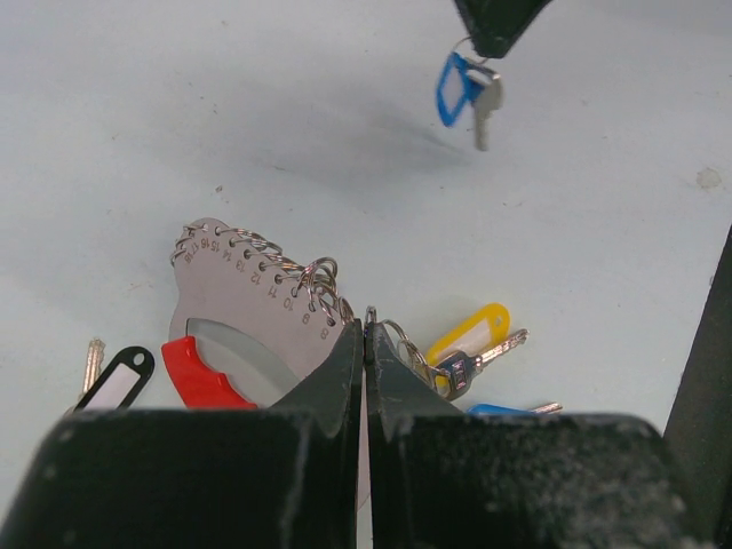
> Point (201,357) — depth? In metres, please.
approximately 0.208 m
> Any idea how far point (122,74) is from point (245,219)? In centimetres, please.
approximately 15.1 cm
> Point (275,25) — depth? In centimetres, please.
approximately 29.5 cm
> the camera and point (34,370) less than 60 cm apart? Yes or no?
yes
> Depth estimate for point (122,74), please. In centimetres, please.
approximately 29.6 cm
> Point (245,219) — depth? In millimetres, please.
approximately 245 mm
